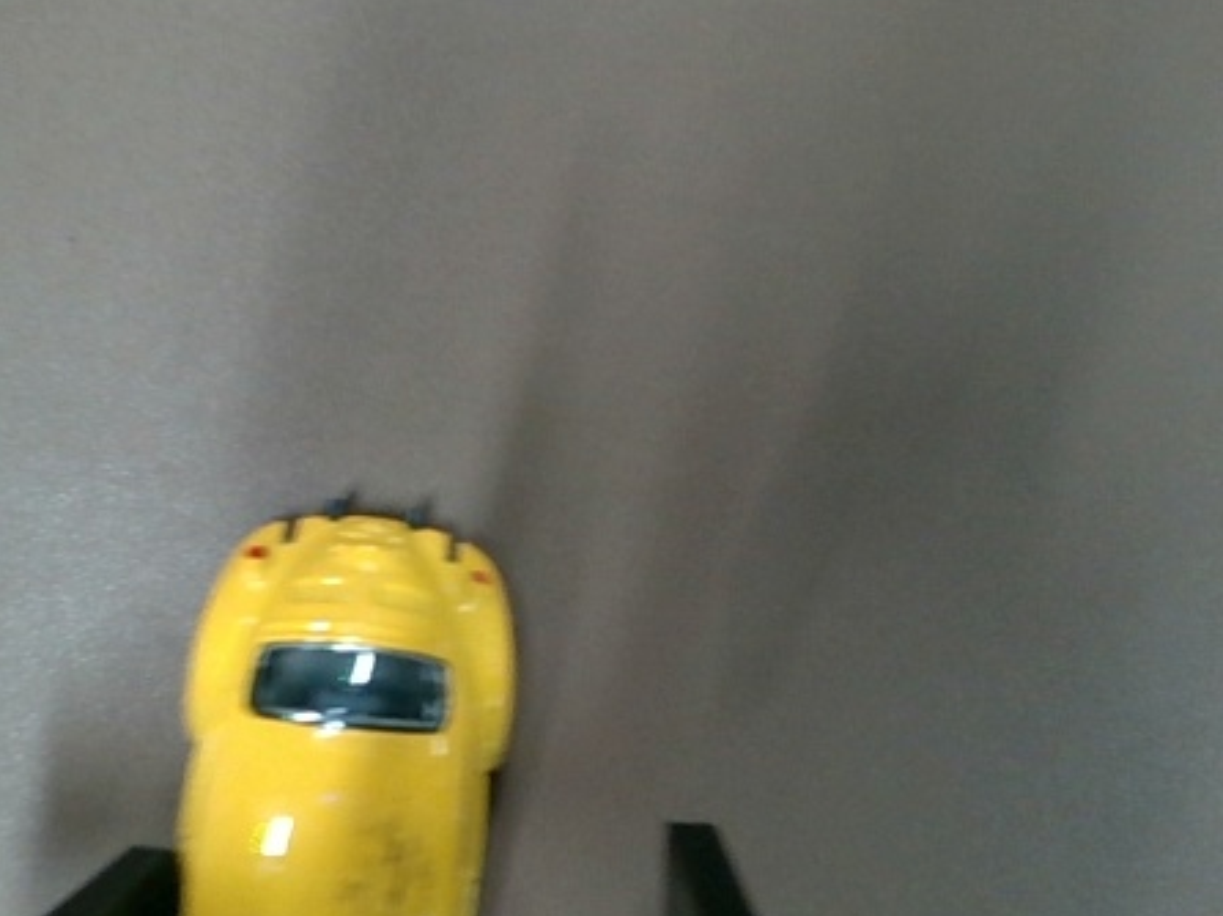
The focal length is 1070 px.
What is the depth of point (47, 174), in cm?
16.7
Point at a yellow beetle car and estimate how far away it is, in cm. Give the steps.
Location: (355, 654)
Endpoints: (185, 802), (485, 836)
Size in the image = √((485 − 185)² + (836 − 802)²) = 302 px
Physical size ≈ 4.1 cm
Distance = focal length × physical size ÷ size in the image = 1070 × 4.1 ÷ 302 = 14.5 cm
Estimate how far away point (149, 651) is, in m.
0.17
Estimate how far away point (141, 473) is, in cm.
16.8
